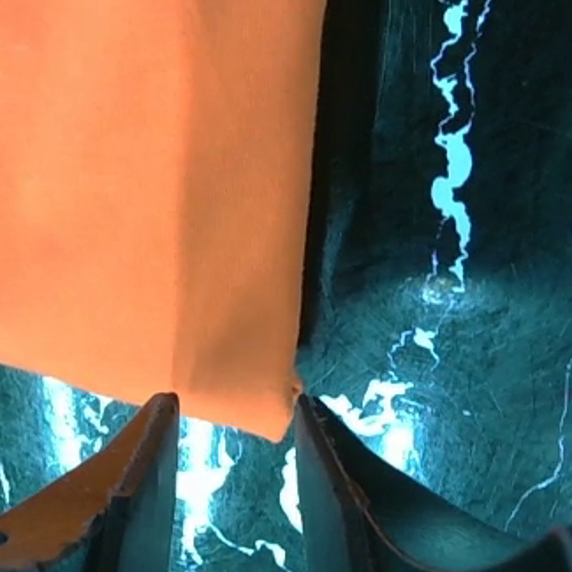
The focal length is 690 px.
Only counting the approach direction, the cloth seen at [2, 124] is forward of the fingertip plane by 41 millimeters.
For the fingers to line up with the cloth, the hand should shift 48 millimeters to the left.
